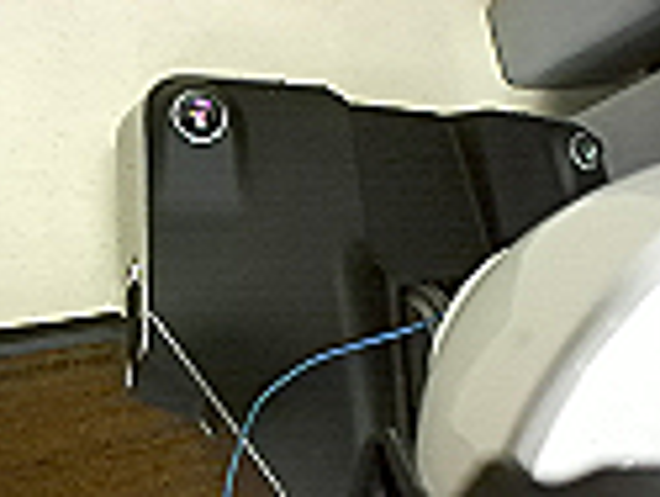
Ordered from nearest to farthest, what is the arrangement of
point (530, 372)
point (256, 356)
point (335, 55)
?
point (530, 372) < point (256, 356) < point (335, 55)

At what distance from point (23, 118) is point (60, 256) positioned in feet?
0.681

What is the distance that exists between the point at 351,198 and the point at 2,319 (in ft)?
1.661

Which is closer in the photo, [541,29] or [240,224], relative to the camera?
[240,224]

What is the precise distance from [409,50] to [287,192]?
0.558 m

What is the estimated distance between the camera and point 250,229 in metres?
0.474

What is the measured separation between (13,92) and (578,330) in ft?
2.629

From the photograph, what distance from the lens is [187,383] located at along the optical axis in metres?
0.425

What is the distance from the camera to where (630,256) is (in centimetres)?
16.0

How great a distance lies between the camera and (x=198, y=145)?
47.9cm

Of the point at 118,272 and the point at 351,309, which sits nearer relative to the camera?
the point at 351,309

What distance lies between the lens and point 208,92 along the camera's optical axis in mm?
484

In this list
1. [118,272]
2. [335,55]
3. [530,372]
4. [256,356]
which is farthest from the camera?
[335,55]

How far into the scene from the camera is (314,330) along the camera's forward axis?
0.459m

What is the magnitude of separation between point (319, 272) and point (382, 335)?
0.093 m

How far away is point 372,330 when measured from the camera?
0.462 meters

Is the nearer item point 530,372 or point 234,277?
point 530,372

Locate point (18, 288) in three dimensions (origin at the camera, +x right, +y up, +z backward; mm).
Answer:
(-422, -54, -656)

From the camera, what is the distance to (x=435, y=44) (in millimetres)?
952

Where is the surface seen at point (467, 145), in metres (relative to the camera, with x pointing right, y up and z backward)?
(0.185, 0.139, -0.642)

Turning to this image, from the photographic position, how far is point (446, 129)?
25.94 inches

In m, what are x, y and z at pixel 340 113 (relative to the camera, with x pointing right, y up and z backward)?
(0.012, 0.153, -0.542)

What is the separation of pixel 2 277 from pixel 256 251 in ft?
1.359
